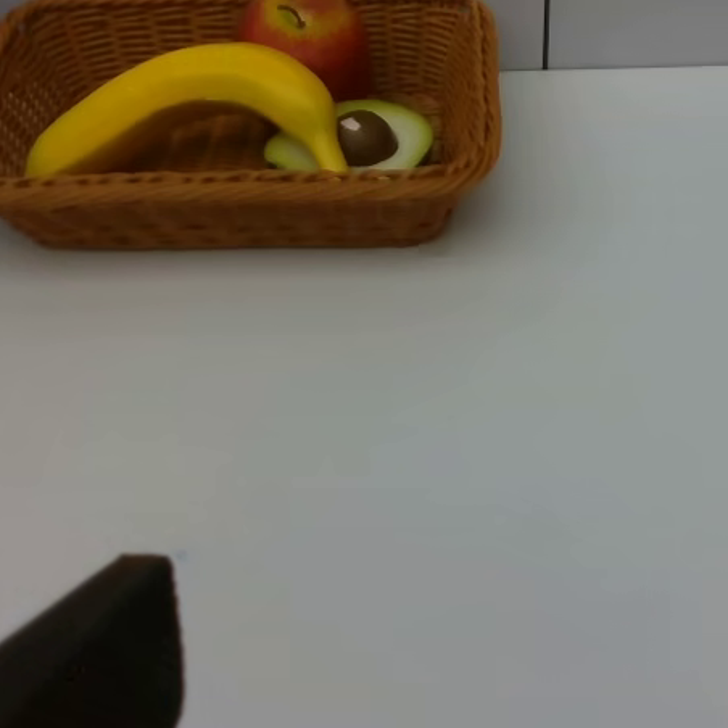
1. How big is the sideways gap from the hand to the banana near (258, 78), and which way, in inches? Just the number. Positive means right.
-4.7
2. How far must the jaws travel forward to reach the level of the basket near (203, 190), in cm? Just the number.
34.2
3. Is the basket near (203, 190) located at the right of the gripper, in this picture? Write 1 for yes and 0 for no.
0
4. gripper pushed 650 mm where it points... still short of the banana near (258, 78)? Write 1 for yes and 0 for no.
0
